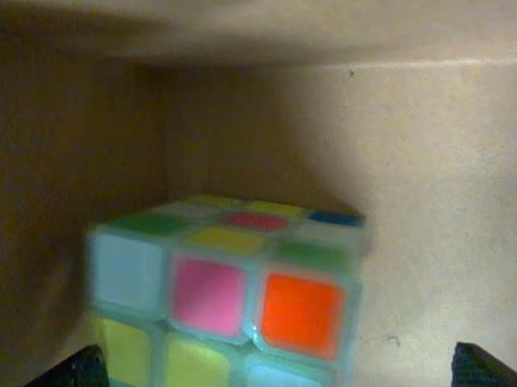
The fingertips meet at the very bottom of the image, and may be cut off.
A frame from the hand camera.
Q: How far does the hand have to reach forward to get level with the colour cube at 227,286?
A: roughly 0.3 in
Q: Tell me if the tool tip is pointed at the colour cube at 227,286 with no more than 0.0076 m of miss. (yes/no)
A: no
